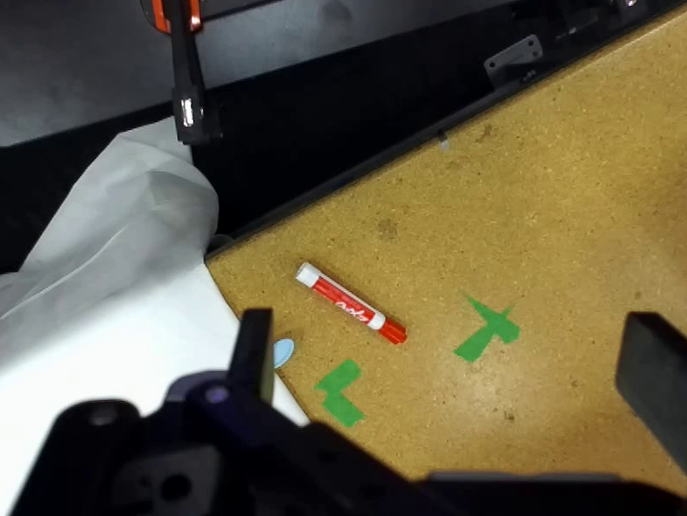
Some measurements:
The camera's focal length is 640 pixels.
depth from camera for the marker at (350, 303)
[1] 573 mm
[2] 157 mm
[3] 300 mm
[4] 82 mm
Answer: 1
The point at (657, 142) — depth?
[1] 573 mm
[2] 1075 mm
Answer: 1
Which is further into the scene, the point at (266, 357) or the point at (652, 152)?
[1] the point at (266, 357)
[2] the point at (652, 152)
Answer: 2
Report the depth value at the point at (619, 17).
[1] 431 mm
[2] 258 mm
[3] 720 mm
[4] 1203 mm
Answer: 1
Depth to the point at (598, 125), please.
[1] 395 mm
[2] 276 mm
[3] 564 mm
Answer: 3
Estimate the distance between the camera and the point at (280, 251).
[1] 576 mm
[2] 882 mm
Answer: 1
